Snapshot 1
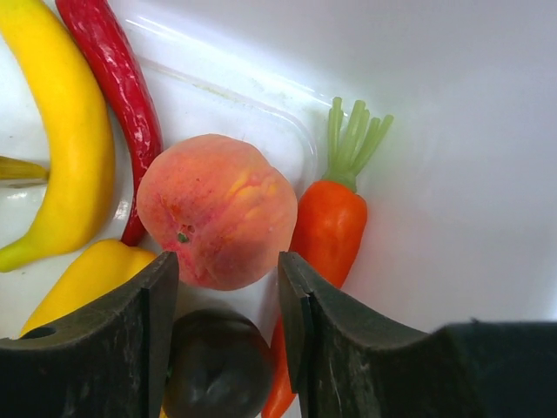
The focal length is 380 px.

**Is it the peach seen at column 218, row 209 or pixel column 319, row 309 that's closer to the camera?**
Pixel column 319, row 309.

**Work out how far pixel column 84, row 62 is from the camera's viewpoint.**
0.188 metres.

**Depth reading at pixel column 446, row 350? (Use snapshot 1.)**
0.037 metres.

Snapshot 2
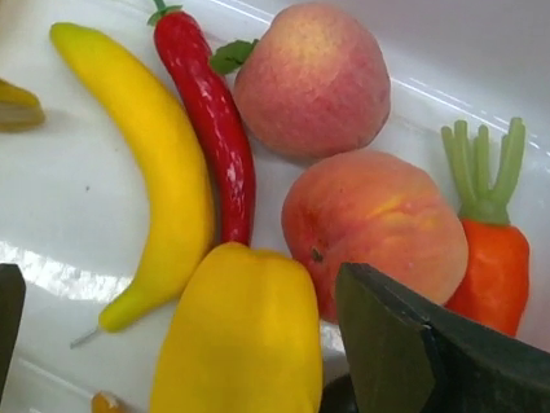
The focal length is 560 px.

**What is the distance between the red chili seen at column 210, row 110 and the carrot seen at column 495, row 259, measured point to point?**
0.144 metres.

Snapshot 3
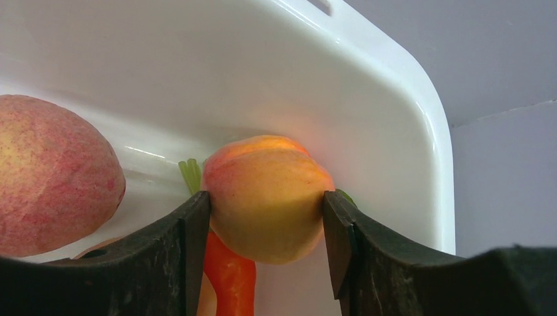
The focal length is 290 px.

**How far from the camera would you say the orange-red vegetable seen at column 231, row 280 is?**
0.166 metres.

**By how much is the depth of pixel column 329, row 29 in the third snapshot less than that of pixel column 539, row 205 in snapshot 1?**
0.020 metres.

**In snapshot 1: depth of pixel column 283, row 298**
0.136 metres.

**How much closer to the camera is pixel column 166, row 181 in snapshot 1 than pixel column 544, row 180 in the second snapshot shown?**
0.145 metres.

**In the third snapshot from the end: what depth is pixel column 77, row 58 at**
0.184 metres.

